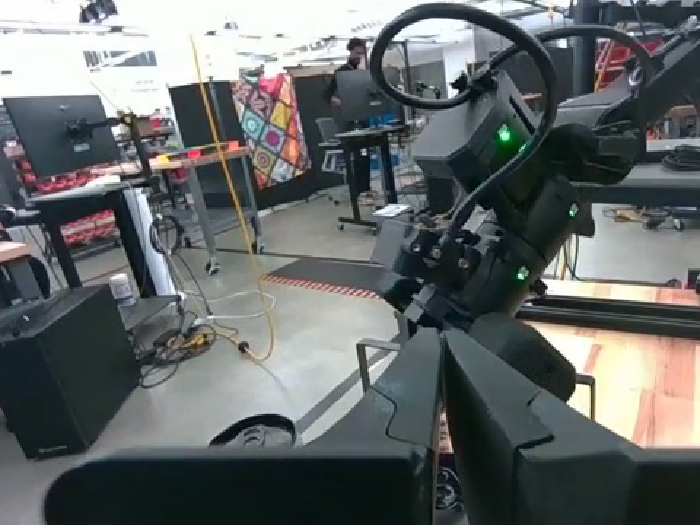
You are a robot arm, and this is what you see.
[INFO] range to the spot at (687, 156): 99 centimetres
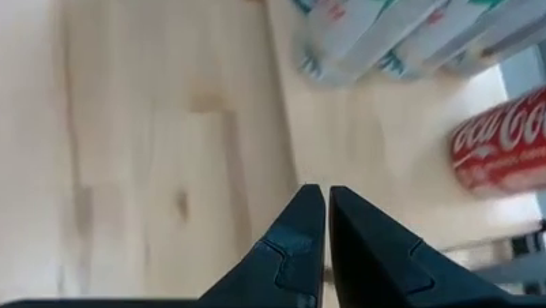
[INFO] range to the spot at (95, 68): 33 centimetres
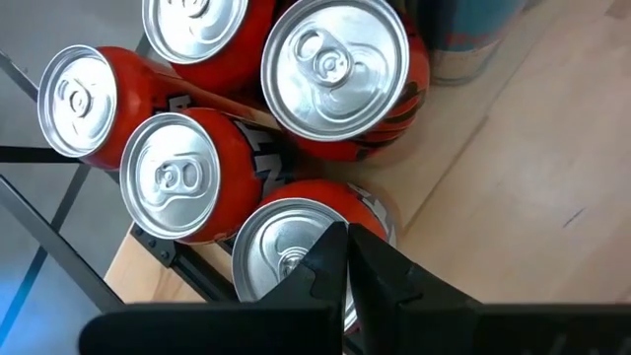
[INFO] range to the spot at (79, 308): 160 centimetres
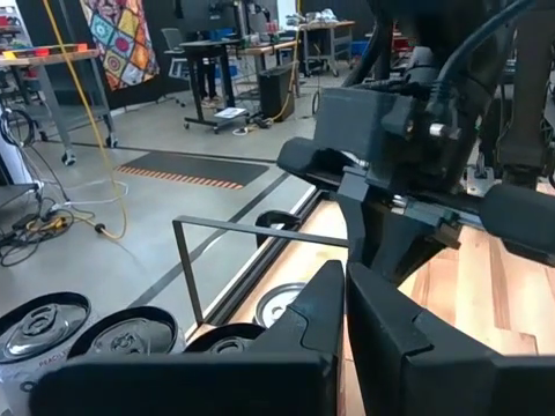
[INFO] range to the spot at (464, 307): 46 centimetres
